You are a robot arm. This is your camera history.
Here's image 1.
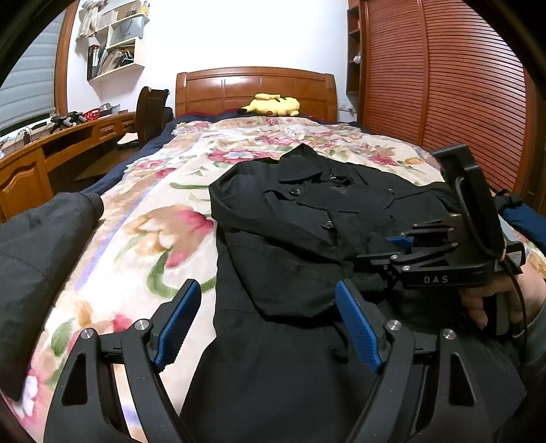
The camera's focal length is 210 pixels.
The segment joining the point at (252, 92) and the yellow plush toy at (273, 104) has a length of 247 mm.
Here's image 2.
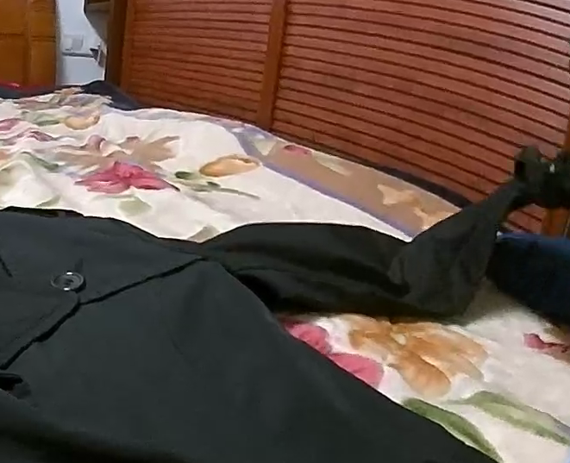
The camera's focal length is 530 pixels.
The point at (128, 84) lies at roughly 1580 mm from the camera.
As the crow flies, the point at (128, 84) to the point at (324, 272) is 1326 mm.
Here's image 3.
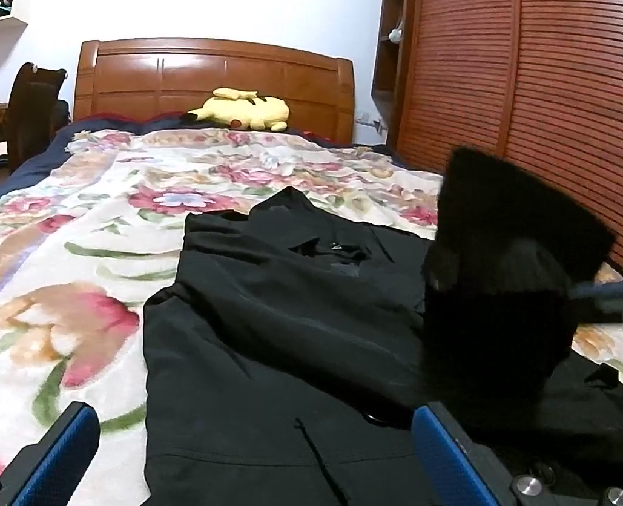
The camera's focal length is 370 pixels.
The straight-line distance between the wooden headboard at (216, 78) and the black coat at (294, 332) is 1705 mm.
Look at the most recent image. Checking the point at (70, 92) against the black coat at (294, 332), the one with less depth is the black coat at (294, 332).
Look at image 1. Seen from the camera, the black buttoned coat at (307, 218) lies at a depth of 309 mm.
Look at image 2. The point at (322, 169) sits 807 mm from the camera.
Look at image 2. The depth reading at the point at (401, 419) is 290 mm.
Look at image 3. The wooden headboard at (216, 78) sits 1645 mm from the camera.
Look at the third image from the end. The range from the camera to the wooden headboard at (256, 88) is 1477 mm.
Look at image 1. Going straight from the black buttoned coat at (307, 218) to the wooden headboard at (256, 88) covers 1648 mm.
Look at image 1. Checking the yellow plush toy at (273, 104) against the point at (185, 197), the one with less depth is the point at (185, 197).
